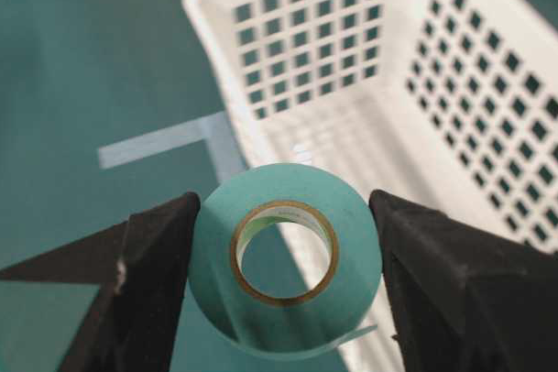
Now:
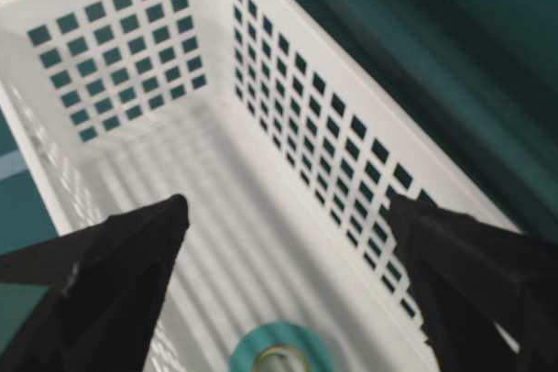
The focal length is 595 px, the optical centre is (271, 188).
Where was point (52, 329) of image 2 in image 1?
on the gripper
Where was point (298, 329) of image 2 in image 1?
hidden
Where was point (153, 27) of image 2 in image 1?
[344, 13]
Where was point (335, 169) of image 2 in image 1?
[532, 175]
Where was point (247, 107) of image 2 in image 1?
[418, 102]
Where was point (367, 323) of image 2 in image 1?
hidden
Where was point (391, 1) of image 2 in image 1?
out of view
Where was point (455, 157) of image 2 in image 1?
out of view
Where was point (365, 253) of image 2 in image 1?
hidden
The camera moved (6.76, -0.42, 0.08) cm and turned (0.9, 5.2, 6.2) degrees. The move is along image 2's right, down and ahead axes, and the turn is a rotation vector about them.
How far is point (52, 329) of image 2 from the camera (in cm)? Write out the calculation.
Match in image 1: it moves with the camera, so can't triangulate
Depth by eye ≈ 8.3 cm
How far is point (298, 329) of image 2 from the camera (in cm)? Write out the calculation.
Match in image 1: hidden, so can't triangulate
Depth by eye ≈ 30.3 cm
